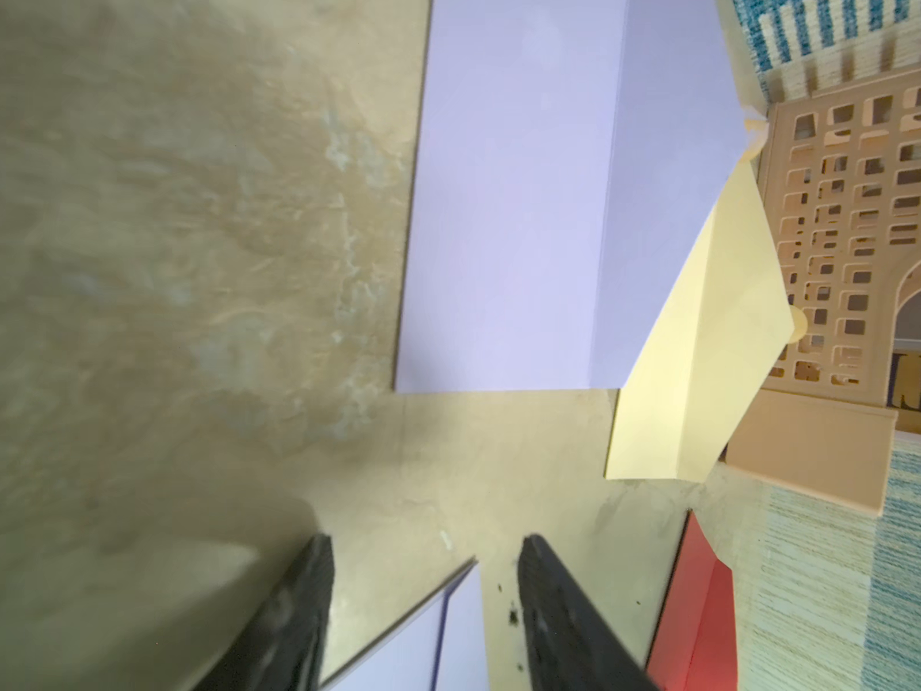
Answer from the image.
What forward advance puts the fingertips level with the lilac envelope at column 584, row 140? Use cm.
11.1 cm.

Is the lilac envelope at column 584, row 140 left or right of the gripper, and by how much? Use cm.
6.3 cm to the right.

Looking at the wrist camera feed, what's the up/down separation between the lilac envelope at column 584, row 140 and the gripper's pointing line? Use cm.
8.4 cm up.

